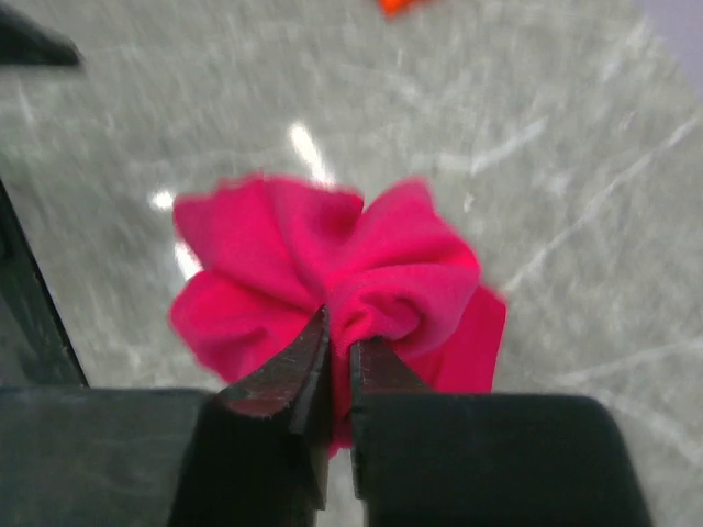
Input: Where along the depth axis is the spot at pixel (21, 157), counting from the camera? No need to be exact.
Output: Roughly 44 cm.
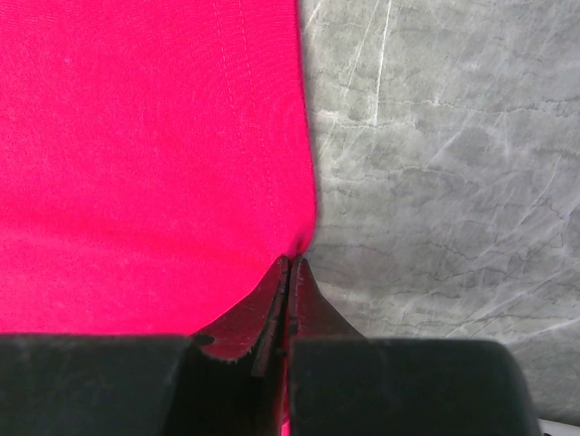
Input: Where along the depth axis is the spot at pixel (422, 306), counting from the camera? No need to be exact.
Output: Roughly 15 cm.
